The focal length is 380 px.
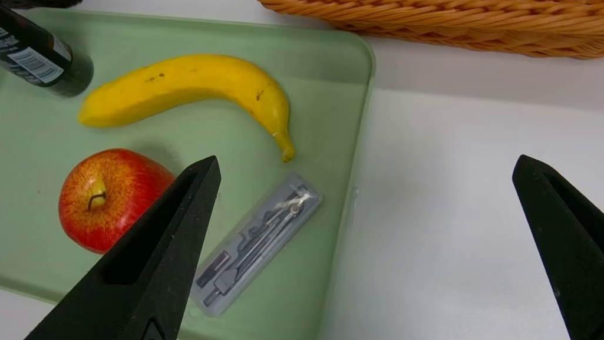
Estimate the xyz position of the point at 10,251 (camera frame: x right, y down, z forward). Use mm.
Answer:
(-265, 75, 366)

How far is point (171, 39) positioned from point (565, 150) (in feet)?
1.163

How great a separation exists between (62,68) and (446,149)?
34.3cm

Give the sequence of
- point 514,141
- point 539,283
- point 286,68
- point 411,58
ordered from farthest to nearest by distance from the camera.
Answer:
point 286,68 > point 411,58 > point 514,141 > point 539,283

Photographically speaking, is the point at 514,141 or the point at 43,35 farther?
the point at 43,35

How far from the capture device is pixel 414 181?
0.943ft

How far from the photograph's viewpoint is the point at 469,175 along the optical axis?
10.93 inches

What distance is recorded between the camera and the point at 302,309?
0.283m

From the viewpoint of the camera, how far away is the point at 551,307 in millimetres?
241

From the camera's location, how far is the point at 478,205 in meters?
0.271

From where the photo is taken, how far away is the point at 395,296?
0.269m

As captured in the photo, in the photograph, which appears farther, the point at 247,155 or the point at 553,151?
the point at 247,155

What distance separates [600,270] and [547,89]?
0.260 m

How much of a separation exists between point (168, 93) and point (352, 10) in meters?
0.170

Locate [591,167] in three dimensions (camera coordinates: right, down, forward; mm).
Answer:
(208, -2, 257)

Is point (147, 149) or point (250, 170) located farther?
point (147, 149)

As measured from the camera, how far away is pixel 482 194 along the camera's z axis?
0.272m

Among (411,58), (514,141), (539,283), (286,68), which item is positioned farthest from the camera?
(286,68)

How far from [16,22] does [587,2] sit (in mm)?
436

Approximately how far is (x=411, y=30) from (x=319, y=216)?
0.538 ft

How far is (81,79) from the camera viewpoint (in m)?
0.382

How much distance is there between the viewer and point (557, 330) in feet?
0.776

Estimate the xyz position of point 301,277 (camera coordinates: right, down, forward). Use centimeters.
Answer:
(0.0, 8.2, 28.9)
